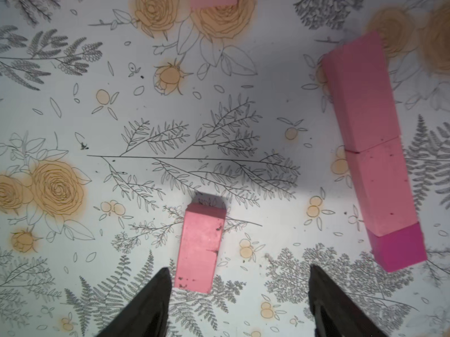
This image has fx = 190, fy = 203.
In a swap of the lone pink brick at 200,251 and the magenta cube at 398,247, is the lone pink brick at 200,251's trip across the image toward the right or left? Right
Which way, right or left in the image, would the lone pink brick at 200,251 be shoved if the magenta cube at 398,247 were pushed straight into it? Left
